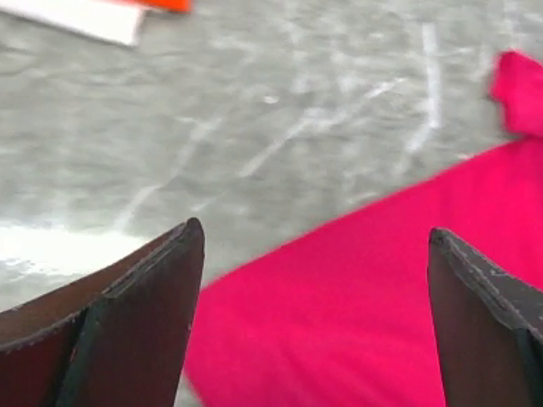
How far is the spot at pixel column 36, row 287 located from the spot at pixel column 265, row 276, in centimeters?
14.9 centimeters

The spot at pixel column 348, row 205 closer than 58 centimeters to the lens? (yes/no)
yes

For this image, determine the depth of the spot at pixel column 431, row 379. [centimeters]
41.7 centimeters

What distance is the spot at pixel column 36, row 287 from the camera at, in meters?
0.375 meters

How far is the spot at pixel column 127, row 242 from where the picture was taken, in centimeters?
39.2 centimeters

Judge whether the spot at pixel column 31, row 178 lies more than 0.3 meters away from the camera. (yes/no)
yes

